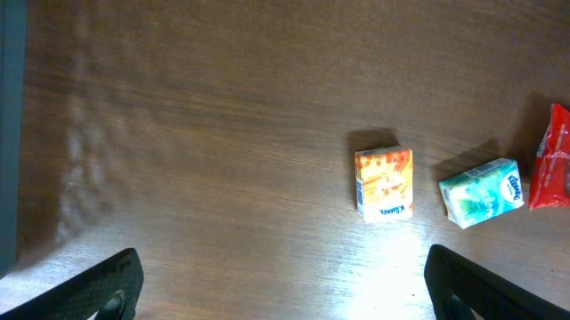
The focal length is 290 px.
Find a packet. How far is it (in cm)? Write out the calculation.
Pixel: (385, 164)
Edges: (383, 148), (387, 220)
Size in the image = √((387 − 383)² + (220 − 148)²) = 72 px
Actual size ≈ 7.8 cm
Depth = focal length × actual size ÷ size in the image = 290 × 7.8 ÷ 72 = 31.4 cm
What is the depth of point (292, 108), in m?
0.296
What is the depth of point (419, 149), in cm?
31.8
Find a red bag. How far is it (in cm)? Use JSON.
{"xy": [550, 174], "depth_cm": 31.7}
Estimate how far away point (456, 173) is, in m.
0.329
